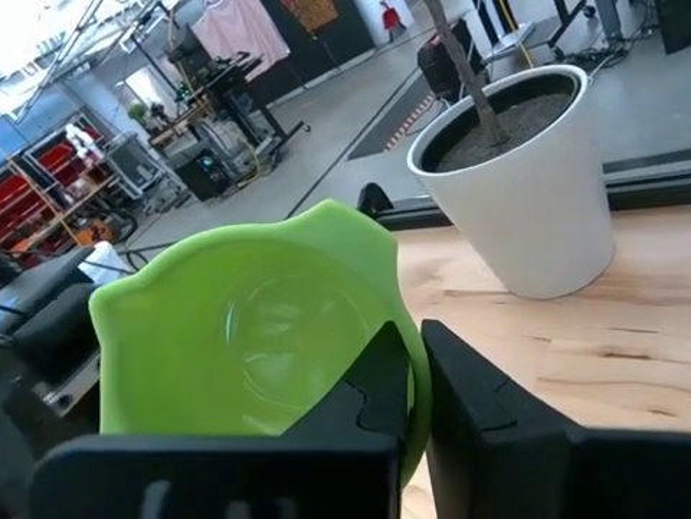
Q: More than 600 cm between the camera and the spot at pixel 305,191?
(A) Yes (B) No
A: (B) No
Q: How far away from the viewer does the spot at pixel 369,351 sit?
(A) 8.7 cm (B) 17.9 cm
A: (A) 8.7 cm
Q: Could you estimate how far the spot at pixel 549,415 is from the camera?
(A) 6.2 cm (B) 16.8 cm (C) 10.2 cm (D) 27.7 cm
A: (A) 6.2 cm
Q: camera distance: the spot at pixel 136,100 less than the spot at pixel 635,224?
(A) No (B) Yes
A: (A) No
Q: Estimate the real-world distance between the spot at pixel 621,203 and the spot at pixel 369,351.
(A) 38.8 cm (B) 26.1 cm (C) 57.6 cm
A: (A) 38.8 cm
Q: What's farther from the viewpoint: the spot at pixel 637,374 or the spot at pixel 621,203?
(A) the spot at pixel 621,203 (B) the spot at pixel 637,374
A: (A) the spot at pixel 621,203
Q: Based on this photo, what's the distance between the spot at pixel 637,374 and the spot at pixel 305,191?
(A) 1327.4 cm (B) 176.9 cm (C) 346.3 cm (D) 678.0 cm
A: (C) 346.3 cm
